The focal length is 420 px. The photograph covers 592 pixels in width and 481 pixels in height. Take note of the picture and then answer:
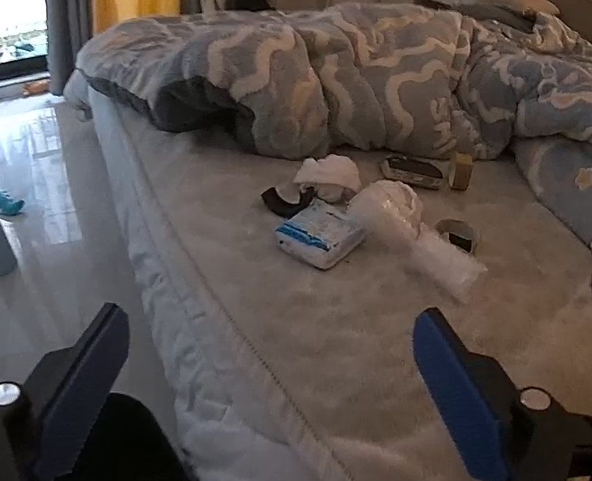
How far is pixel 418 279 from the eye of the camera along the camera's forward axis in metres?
0.343

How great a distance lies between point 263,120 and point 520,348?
340 millimetres

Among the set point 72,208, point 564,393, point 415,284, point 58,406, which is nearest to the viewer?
point 58,406

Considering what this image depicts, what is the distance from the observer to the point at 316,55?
19.74 inches

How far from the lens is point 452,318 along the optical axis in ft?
1.013

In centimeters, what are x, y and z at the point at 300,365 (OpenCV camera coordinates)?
(0.4, 8.5, 27.9)

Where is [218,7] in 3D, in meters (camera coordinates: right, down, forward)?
(-0.341, -1.050, 1.668)

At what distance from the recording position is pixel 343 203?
17.25 inches

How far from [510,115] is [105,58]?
725 mm

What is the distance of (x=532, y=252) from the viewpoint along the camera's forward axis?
0.403 metres

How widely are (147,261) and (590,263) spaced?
51.7 centimetres

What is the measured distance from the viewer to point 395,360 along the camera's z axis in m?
0.277

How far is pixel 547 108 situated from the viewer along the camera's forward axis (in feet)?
1.586

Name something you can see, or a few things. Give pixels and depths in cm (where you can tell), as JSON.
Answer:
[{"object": "blue-and-white tissue pack", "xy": [319, 237], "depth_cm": 35.0}, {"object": "tape roll", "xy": [458, 234]}]

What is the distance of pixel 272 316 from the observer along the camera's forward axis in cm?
30.7

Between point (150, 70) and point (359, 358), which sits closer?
point (359, 358)

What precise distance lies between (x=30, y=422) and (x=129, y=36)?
0.988 metres

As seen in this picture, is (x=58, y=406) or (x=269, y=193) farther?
(x=269, y=193)
